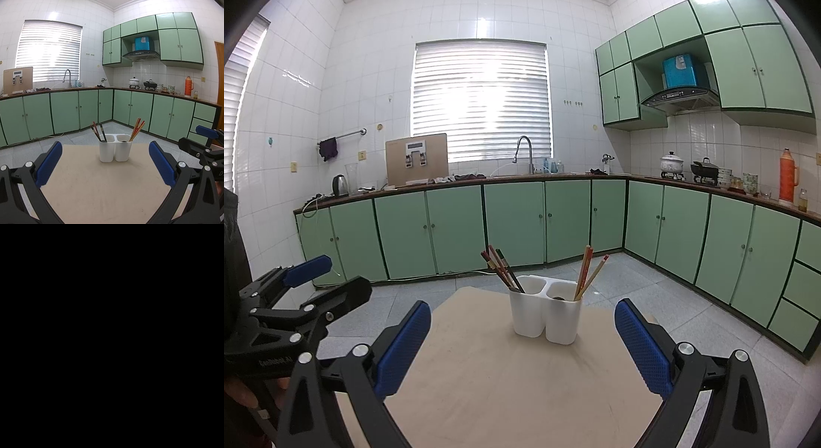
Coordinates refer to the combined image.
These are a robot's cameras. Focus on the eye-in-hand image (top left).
- depth check: pixel (x=166, y=52) beyond the table located at (x=105, y=189)?
Options: Yes | No
- Yes
- How far away does the white holder located at (x=115, y=150) sit from the point where this was shot?
Options: 88.5 inches | 8.5 inches | 40.5 inches | 18.5 inches
- 18.5 inches
- Can you tell how far pixel (x=134, y=138) is from the camera?
Options: 137.1 inches | 67.3 inches
- 67.3 inches
- Which of these is closer to the viewer: pixel (x=120, y=202) or pixel (x=121, y=147)?
Options: pixel (x=120, y=202) | pixel (x=121, y=147)
- pixel (x=120, y=202)
